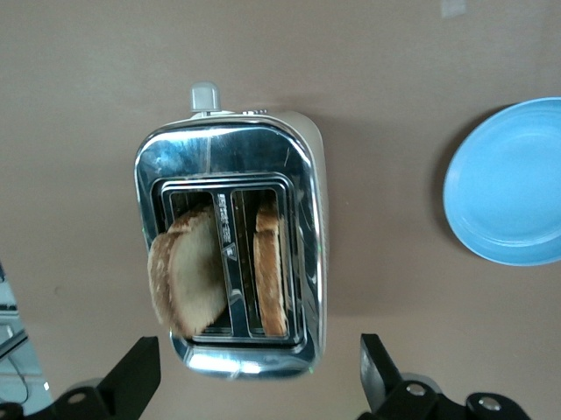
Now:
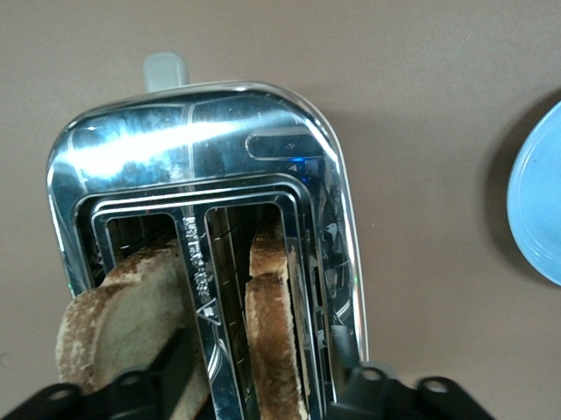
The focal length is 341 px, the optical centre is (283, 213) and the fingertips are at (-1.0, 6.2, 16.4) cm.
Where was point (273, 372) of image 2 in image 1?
[267, 281]
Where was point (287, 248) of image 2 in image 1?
[279, 216]
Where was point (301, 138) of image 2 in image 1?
[289, 152]
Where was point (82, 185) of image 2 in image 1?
[157, 171]
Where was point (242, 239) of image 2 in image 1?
[250, 209]
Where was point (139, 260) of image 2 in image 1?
[188, 218]
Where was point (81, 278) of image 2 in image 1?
[153, 226]
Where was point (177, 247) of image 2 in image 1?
[210, 211]
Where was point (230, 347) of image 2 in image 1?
[241, 274]
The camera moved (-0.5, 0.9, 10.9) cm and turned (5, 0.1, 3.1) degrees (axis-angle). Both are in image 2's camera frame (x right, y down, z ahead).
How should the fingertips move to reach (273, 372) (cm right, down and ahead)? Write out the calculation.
Same point in image 1: (267, 281)
Lens distortion: small
Corrected for the turn = (267, 281) rotated by (-5, -0.1, -3.1) degrees = (271, 313)
Shift in y = 313 - 372 = -59 px
Pixels from centre = 313 - 213 = 100 px
Depth = (focal length * move down - pixels from centre * move ahead) / shift = (341 * 0.9 - 100 * 10.9) / (-59) = (306.9 - 1090) / (-59) = -783.1 / (-59) = 13.3 cm
Right of the camera = (x - centre x) * depth / focal length = (273 - 283) * 13.3 / 341 = -0.4 cm
Down from the camera = (y - centre y) * depth / focal length = (372 - 213) * 13.3 / 341 = 6.2 cm
From the fingertips = (right, down, depth) - fingertips = (-0.4, 6.2, 13.3) - (-1.0, 6.2, 16.4) = (0.6, 0.0, -3.1) cm
Between the fingers? maybe
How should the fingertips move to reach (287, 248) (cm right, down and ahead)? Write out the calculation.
Same point in image 1: (279, 216)
Lens distortion: small
Corrected for the turn = (279, 216) rotated by (-5, -0.1, -3.1) degrees = (279, 246)
Shift in x = 279 - 287 = -8 px, too small to triangulate
Estimated depth ≈ 16.0 cm
Right of the camera = (x - centre x) * depth / focal length = (287 - 283) * 16.0 / 341 = 0.2 cm
Down from the camera = (y - centre y) * depth / focal length = (248 - 213) * 16.0 / 341 = 1.6 cm
From the fingertips = (right, down, depth) - fingertips = (0.2, 1.6, 16.0) - (-1.0, 6.2, 16.4) = (1.2, -4.6, -0.4) cm
Between the fingers? no
